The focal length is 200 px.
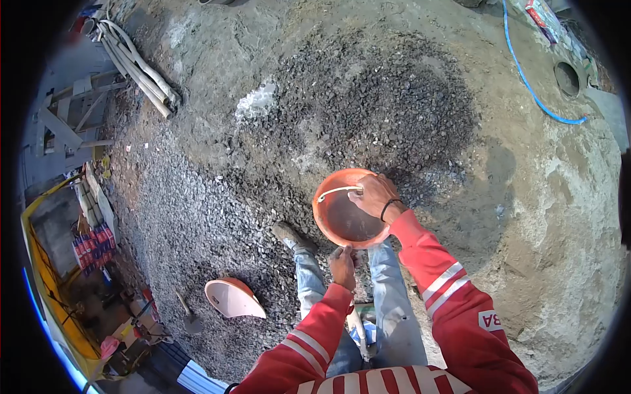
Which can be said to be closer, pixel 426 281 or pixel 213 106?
pixel 426 281

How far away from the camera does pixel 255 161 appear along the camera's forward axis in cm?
112.0

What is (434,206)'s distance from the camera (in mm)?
1010

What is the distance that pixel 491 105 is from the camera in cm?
79.0

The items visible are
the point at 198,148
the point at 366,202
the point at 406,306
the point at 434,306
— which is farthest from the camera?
the point at 198,148

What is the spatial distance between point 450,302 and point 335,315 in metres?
0.25

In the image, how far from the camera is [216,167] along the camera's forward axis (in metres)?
1.15

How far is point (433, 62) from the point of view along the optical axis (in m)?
0.72

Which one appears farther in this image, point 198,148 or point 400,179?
point 198,148

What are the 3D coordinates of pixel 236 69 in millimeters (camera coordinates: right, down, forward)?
(-531, -767, 923)

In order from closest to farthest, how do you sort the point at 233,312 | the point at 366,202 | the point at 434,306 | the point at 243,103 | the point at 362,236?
1. the point at 434,306
2. the point at 366,202
3. the point at 362,236
4. the point at 243,103
5. the point at 233,312

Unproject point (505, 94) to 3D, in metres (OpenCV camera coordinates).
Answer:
(1.034, -0.608, 0.690)

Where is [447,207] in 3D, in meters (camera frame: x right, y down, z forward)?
(0.694, 0.047, 1.015)

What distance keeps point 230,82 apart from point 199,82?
0.29 meters

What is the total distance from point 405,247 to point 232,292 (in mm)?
1402

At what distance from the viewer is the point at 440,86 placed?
70.1 cm

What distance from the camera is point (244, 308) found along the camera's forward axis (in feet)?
4.34

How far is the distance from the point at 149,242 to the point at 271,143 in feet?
6.20

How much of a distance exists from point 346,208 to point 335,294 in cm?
38.9

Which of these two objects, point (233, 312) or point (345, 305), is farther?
point (233, 312)

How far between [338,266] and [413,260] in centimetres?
21.6

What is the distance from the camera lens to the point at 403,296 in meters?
0.56

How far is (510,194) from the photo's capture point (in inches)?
33.79
